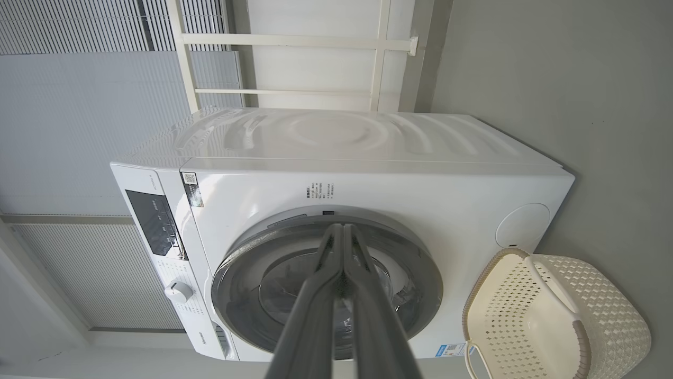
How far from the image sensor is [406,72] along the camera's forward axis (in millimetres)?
1096

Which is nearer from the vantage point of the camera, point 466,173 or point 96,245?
point 466,173

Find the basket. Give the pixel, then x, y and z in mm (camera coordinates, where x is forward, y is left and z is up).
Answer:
[605, 317], at (305, -335, -160)

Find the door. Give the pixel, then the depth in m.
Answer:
(235, 286), 0.470 m

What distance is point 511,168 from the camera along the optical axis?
43.0cm

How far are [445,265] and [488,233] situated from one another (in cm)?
10.2

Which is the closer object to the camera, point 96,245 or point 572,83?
point 572,83

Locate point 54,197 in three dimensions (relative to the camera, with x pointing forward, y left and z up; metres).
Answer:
(1.337, 1.549, -0.045)

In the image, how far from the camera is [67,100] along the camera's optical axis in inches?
43.24

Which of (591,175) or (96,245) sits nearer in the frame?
(591,175)

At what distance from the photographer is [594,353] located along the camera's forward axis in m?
0.278

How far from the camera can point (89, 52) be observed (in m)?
1.015

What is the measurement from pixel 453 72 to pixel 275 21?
71.0 cm

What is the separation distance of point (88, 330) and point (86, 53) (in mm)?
2041

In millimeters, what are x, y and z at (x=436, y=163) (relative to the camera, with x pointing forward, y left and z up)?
(432, -168, 43)

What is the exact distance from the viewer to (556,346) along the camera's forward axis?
485 millimetres

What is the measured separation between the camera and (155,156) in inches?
16.90

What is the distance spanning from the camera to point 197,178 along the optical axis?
399mm

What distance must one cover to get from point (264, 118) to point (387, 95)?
2.414ft
